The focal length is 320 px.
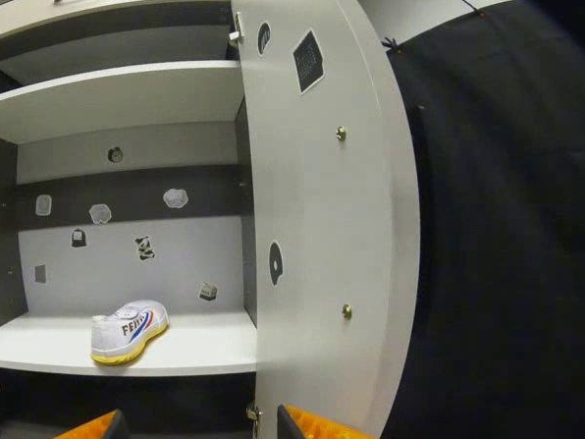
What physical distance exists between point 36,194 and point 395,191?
2.351 ft

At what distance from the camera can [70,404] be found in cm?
40.2

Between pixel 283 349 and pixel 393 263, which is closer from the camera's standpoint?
pixel 393 263

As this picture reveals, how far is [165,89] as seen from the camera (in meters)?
0.457

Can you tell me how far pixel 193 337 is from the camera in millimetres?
455

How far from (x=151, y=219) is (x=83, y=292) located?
244 millimetres

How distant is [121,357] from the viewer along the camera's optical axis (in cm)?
32.2

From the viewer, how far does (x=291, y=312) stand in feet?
0.829

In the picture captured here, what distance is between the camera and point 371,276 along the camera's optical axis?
14.5 centimetres

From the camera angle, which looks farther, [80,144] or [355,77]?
[80,144]

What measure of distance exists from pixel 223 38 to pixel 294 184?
0.509m

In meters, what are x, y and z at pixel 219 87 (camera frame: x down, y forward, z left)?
(-0.258, 0.483, 0.105)

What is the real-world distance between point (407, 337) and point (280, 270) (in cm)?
16.5

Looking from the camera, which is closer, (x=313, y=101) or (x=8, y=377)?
(x=313, y=101)

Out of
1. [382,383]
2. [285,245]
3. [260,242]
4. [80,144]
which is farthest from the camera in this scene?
[80,144]

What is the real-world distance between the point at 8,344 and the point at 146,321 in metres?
0.257

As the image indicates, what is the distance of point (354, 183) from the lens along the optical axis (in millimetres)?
158

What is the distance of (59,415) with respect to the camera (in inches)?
13.88

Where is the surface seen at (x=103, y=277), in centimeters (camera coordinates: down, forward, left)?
(13.5, 57.2, 40.2)

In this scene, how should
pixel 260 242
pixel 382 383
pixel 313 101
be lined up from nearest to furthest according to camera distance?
1. pixel 382 383
2. pixel 313 101
3. pixel 260 242

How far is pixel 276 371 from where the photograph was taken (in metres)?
0.283

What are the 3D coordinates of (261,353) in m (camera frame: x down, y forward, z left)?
(0.180, 0.344, 0.030)

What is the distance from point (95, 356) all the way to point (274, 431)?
0.258 m
